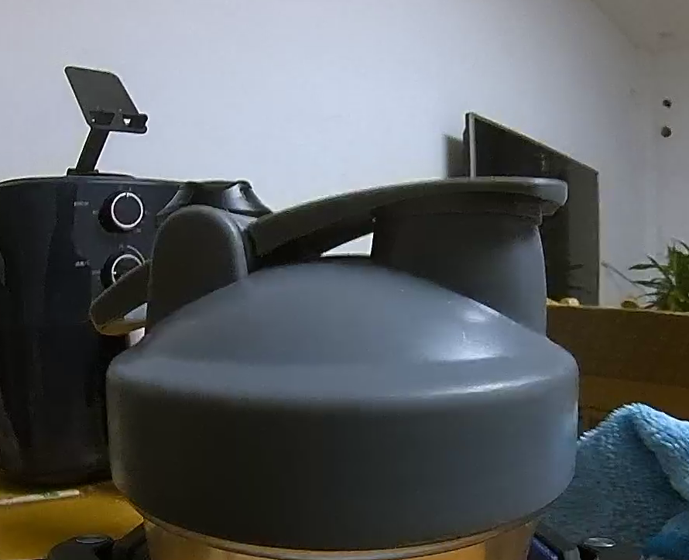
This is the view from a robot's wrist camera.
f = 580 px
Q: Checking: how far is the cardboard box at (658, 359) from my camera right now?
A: Its depth is about 41.9 centimetres.
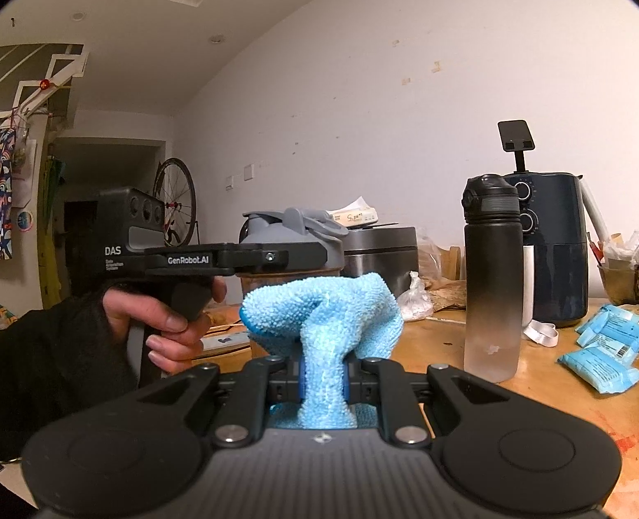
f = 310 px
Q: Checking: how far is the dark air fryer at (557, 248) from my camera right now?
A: Its depth is about 43.3 centimetres.
